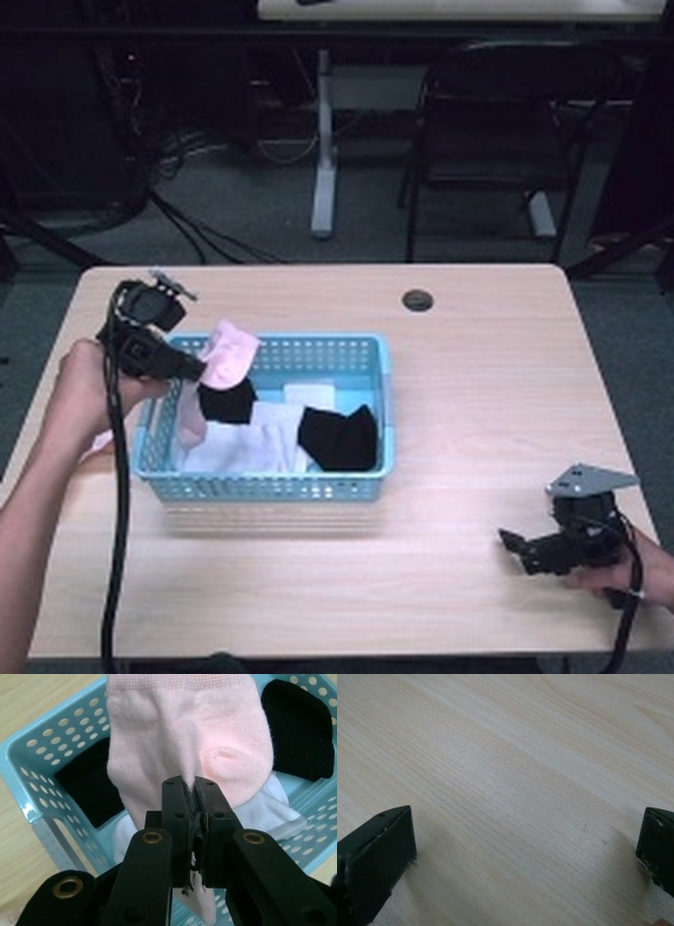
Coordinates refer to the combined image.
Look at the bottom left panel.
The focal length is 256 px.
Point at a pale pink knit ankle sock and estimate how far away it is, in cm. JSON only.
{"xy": [187, 727], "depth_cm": 12.0}
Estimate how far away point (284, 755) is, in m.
0.255
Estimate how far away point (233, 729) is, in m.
0.135
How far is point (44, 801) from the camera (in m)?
0.197
